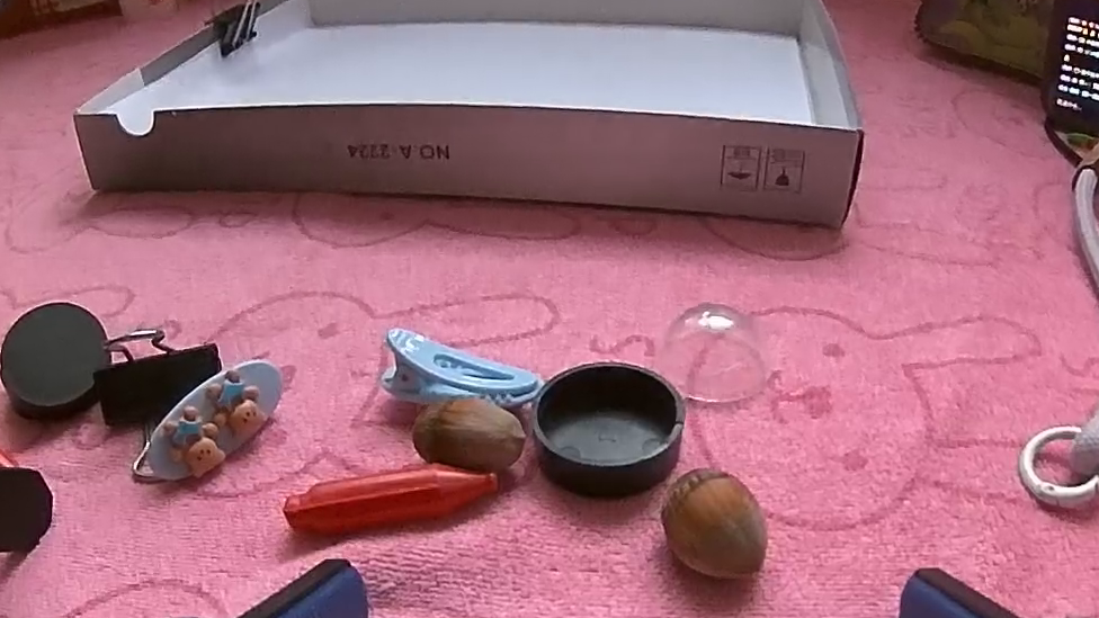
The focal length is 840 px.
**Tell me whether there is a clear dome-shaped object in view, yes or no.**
Yes, there is one.

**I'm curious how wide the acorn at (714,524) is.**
20 mm

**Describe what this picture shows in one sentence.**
Small items, including hair clips, brown nuts, black round caps and a red plastic piece, lie on a pink fuzzy cloth in front of a shallow open box, with two blue gripper tips at the bottom edge.

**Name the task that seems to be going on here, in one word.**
Sorting

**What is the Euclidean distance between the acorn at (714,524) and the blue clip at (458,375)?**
72 mm

